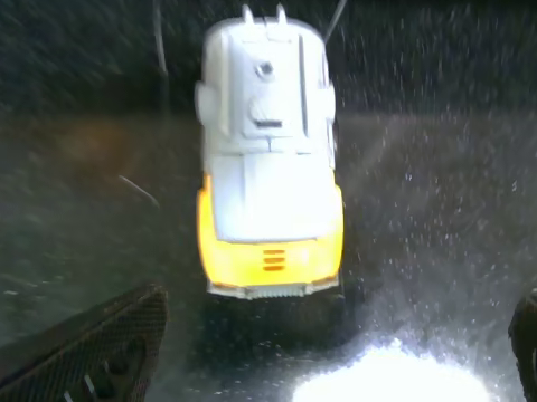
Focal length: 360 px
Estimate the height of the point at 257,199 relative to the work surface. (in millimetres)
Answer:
Its height is 68 mm.
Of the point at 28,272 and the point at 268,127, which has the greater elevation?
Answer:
The point at 268,127 is higher.
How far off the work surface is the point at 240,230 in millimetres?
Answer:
Its height is 65 mm.
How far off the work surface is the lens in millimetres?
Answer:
It's 180 mm up.
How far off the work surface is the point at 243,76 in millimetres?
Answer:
Its height is 71 mm.
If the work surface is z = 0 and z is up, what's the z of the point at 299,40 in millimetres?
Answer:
It's 71 mm up.
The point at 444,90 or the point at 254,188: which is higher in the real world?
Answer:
It's the point at 254,188.
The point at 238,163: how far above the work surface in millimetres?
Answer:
It's 69 mm up.
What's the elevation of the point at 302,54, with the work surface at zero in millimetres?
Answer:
Its height is 71 mm.
